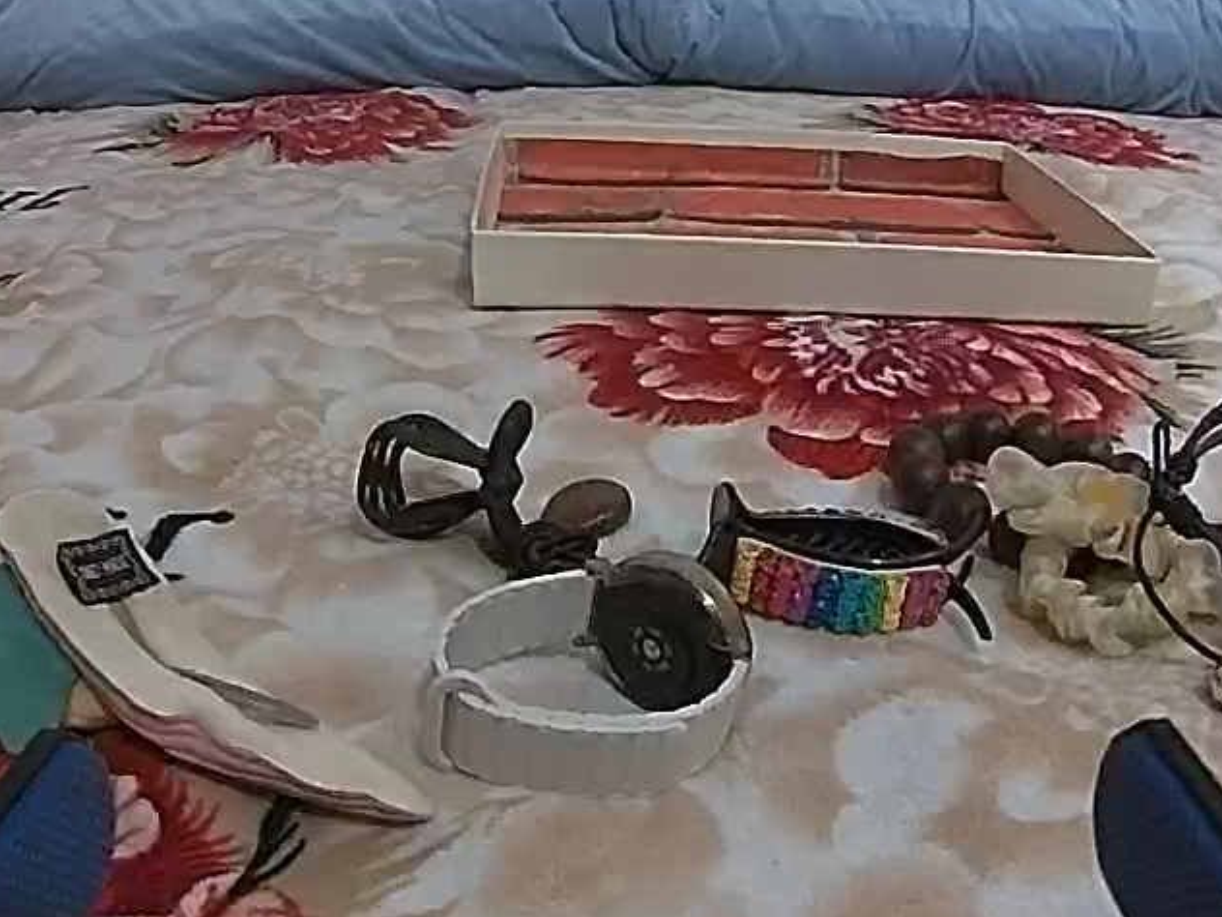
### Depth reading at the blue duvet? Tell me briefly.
The blue duvet sits about 1.025 metres away.

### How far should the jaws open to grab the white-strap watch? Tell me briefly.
Roughly 0.072 metres.

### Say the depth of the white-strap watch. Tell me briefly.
Its depth is about 0.284 metres.

